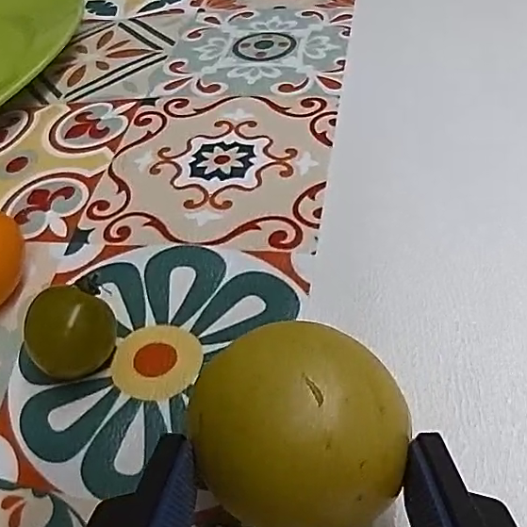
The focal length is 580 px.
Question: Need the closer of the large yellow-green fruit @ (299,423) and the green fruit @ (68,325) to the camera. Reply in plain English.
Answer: The nearer to the camera, of the large yellow-green fruit @ (299,423) and the green fruit @ (68,325), is the large yellow-green fruit.

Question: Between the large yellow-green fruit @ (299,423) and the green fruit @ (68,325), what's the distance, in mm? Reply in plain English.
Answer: The estimated distance from the green fruit @ (68,325) to the large yellow-green fruit @ (299,423) is 85 mm.

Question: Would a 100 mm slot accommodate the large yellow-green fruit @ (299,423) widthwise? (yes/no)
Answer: Yes.

